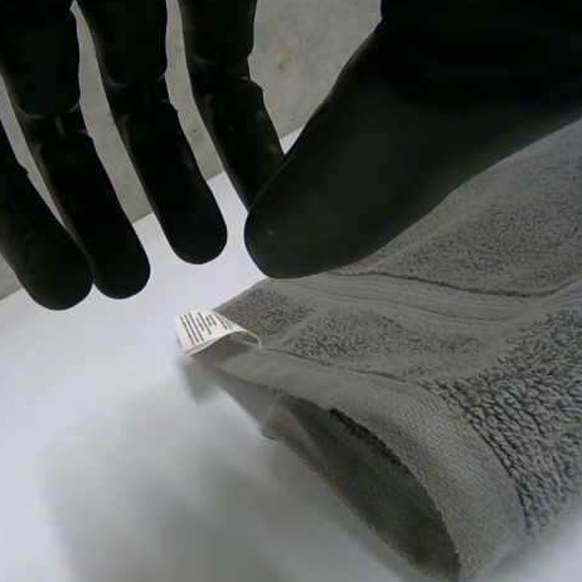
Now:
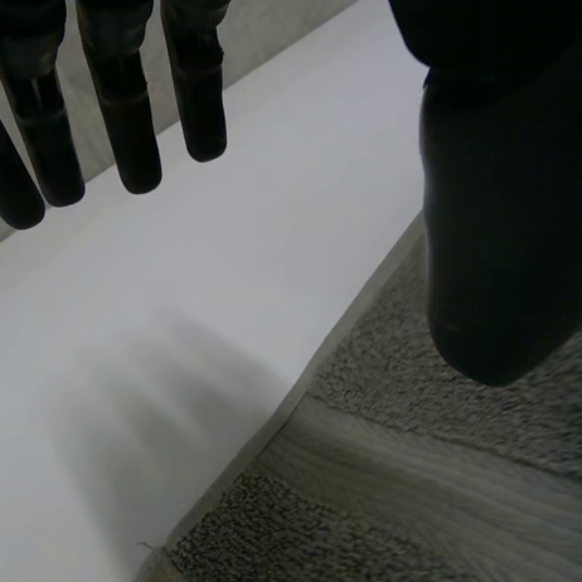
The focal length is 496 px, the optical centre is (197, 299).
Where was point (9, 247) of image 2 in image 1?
[3, 310]
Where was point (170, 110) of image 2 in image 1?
hidden
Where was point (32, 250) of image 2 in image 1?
[18, 311]
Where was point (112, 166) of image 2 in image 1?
hidden
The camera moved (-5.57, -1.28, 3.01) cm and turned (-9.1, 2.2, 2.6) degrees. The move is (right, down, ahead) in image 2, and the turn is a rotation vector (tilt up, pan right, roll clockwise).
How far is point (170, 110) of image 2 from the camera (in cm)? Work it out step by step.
Match in image 1: hidden, so can't triangulate
Estimated depth ≈ 69.8 cm
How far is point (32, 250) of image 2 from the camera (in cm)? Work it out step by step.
Match in image 1: (18, 311)
Lens distortion: small
With the camera's turn undone = (18, 311) rotated by (9.1, -2.2, -2.6) degrees = (-6, 240)
Shift in x = -6 - 32 = -38 px
Pixels from centre = -6 - 197 = -203 px
Depth = (focal length × move right - pixels from centre × move ahead) / shift = (496 × (-5.57) - (-203) × 3.01) / (-38) = (-2762.72 - (-611.03)) / (-38) = -2151.69 / (-38) = 56.6 cm
